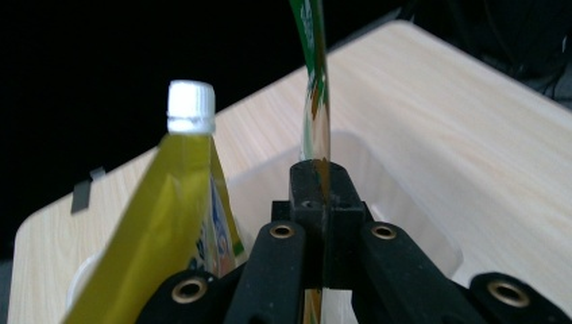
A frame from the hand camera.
The yellow pouch is the target; the vertical direction the white cap near (190, 105) needs to travel in the image is down.
Horizontal centring requires the yellow pouch to move toward the right.
